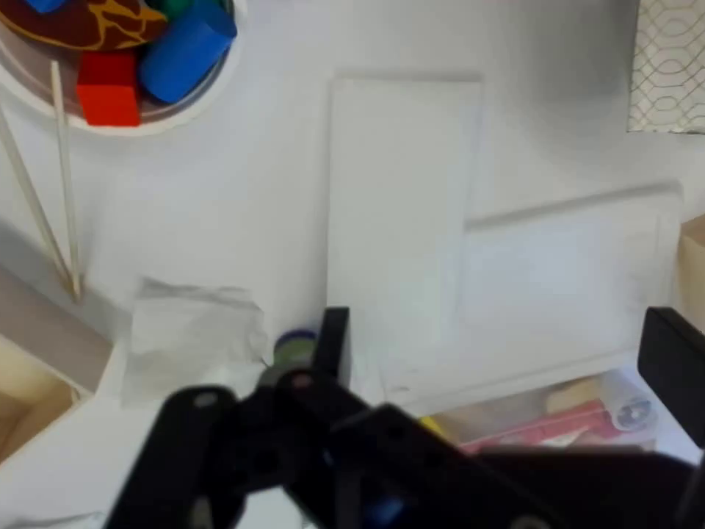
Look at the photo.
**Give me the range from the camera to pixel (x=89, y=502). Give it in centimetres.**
57.9 centimetres

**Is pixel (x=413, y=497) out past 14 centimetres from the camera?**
no

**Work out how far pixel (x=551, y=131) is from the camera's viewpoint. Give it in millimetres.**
450 millimetres

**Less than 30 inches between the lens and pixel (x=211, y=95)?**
yes

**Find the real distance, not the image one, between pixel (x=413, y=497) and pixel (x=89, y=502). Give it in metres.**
0.612 metres

